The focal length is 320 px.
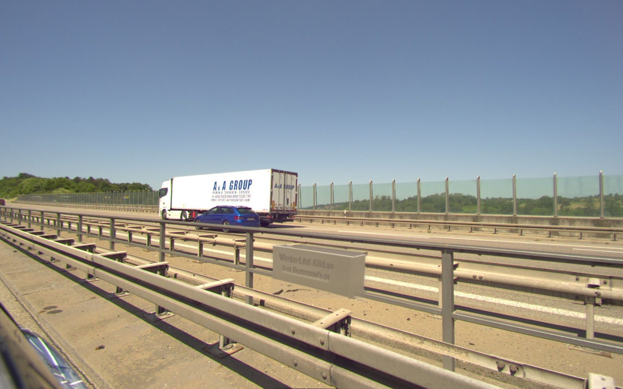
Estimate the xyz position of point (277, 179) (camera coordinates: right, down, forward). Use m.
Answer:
(-1.90, -0.91, 21.29)

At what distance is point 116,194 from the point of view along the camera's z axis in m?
64.5

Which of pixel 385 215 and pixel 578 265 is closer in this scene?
pixel 578 265

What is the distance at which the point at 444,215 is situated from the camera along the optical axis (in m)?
22.3

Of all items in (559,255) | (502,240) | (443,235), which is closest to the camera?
(559,255)

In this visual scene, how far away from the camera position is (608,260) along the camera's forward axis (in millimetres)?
9686

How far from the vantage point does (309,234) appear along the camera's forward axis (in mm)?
17998

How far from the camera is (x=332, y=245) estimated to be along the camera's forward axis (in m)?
12.3

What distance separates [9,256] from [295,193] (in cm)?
1396

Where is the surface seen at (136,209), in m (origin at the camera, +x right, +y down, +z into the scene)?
(-28.10, 2.59, 53.47)

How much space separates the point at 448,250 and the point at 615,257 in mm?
4971

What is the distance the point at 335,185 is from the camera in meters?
29.1

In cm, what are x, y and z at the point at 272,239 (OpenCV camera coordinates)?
(-156, 201, 1462)

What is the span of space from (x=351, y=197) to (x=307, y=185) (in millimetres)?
7502

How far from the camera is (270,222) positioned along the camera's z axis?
15147mm

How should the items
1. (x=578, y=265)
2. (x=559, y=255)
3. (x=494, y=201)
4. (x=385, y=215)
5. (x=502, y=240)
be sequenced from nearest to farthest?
(x=578, y=265), (x=559, y=255), (x=502, y=240), (x=494, y=201), (x=385, y=215)

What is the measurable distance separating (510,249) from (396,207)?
12.6 m

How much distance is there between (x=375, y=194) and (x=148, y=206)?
41830 millimetres

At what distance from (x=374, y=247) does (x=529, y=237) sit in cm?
1110

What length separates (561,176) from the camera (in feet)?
60.1

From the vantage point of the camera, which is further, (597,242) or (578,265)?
(597,242)

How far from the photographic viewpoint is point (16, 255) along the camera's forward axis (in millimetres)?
8282

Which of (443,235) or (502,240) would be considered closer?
(502,240)
